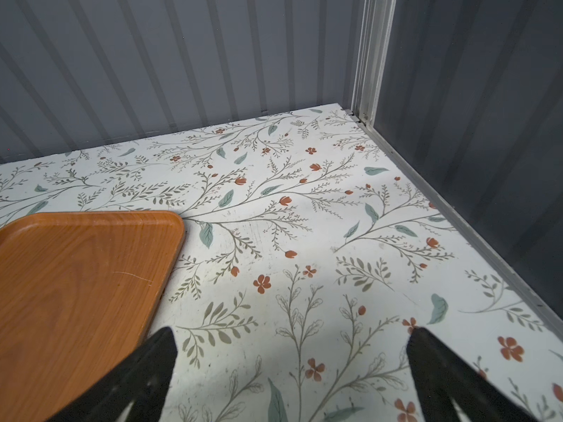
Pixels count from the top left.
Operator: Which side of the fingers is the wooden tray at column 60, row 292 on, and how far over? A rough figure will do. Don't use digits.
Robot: Left twenty-two centimetres.
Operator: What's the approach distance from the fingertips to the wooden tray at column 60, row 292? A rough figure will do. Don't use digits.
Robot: Ten centimetres.
